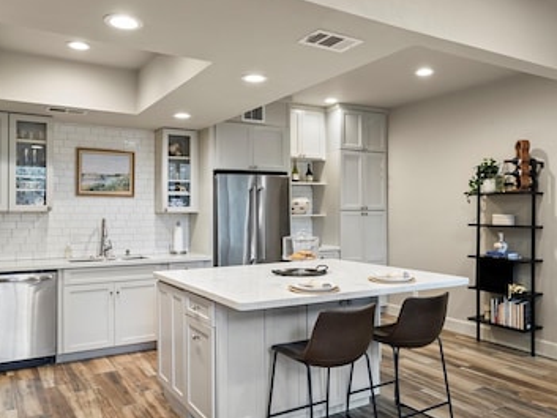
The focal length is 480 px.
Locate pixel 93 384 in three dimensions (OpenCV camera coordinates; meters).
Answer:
(-1.47, 1.39, 3.71)

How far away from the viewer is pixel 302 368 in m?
2.95

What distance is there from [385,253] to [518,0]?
12.4 feet

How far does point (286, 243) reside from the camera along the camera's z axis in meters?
3.98

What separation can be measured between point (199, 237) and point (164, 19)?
124 inches

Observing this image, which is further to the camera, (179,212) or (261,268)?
(179,212)

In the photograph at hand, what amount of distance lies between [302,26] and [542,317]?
12.4ft

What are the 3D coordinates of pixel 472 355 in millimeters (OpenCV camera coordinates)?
(1830, 1393, 4519)

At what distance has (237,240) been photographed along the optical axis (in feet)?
16.9

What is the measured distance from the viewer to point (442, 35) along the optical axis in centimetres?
252

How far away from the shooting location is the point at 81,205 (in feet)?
15.9

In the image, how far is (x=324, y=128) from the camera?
6062 mm

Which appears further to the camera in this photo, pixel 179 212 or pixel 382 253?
pixel 382 253

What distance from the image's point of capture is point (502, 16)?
2.81 metres

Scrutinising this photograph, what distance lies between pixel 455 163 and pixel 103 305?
400cm

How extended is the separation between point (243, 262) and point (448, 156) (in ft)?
8.54

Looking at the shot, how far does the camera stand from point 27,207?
4.36 meters

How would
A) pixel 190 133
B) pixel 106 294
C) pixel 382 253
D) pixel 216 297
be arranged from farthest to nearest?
pixel 382 253
pixel 190 133
pixel 106 294
pixel 216 297

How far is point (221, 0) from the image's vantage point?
2.12 meters

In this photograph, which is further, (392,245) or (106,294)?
(392,245)

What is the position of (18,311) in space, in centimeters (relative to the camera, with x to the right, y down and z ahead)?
(-223, 88, 401)

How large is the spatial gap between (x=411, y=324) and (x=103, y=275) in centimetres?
287

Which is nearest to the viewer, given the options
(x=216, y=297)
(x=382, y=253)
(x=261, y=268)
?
(x=216, y=297)
